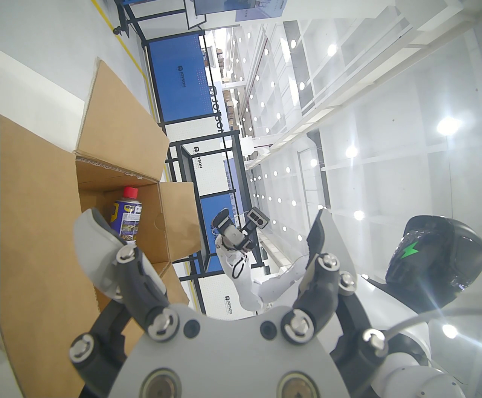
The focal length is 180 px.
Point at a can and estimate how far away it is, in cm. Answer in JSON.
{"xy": [128, 217], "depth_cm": 42.7}
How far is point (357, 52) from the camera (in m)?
3.272
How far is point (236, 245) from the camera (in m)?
0.497
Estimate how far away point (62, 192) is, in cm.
16.8
